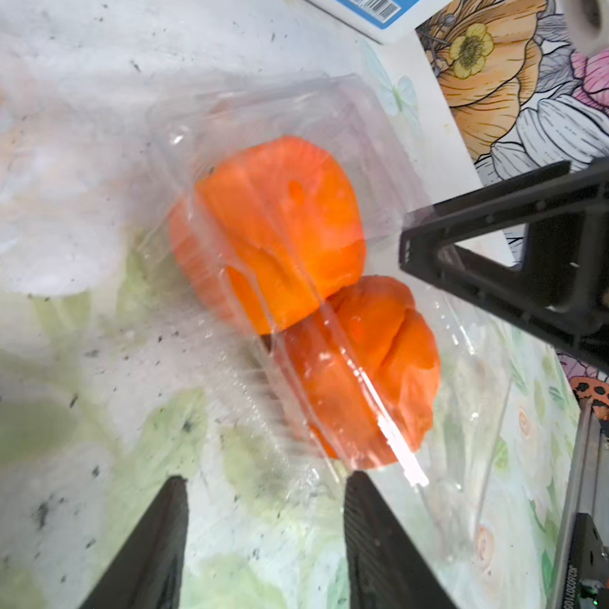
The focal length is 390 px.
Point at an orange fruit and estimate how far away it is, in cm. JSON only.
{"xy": [277, 201], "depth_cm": 13.5}
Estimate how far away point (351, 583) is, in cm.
9.1
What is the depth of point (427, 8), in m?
0.377
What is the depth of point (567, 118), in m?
0.500
